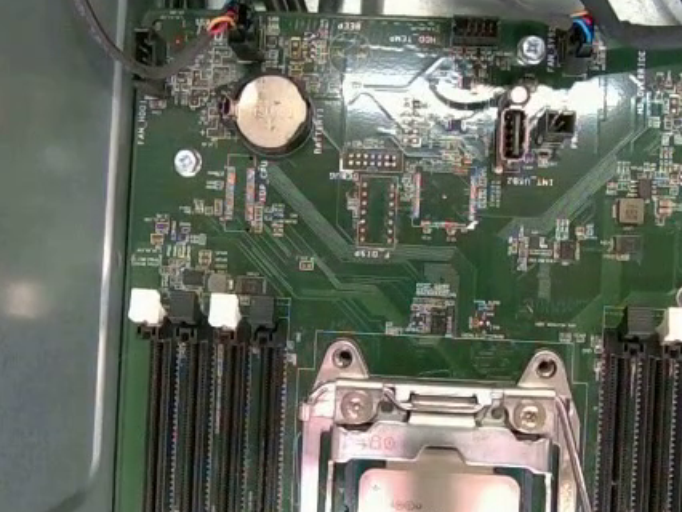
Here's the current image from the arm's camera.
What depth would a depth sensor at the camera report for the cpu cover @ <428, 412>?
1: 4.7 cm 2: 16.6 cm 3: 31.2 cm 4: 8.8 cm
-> 2
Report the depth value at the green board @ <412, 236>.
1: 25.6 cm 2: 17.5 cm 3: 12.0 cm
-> 2
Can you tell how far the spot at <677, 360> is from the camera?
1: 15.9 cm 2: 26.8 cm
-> 1
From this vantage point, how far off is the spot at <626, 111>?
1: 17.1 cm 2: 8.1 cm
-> 1
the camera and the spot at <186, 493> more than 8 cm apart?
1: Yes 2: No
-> 1
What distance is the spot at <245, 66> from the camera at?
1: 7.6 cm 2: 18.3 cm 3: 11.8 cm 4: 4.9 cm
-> 2
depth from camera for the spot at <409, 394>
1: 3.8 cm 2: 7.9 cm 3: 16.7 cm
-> 3
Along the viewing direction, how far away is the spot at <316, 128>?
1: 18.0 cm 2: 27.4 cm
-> 1
